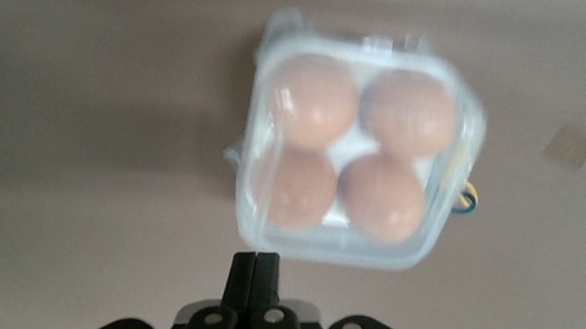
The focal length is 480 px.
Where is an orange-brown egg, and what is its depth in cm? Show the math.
Pixel: (409, 110)
Edges: (379, 76), (441, 150)
Size in the image = sqrt((441 - 379)^2 + (150 - 76)^2) = 97 px
Physical size: about 4.3 cm
Depth = focal length * physical size / size in the image = 480 * 4.3 / 97 = 21.3 cm
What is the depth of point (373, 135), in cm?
22.0
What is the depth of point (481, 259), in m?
0.312
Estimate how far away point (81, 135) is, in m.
0.259
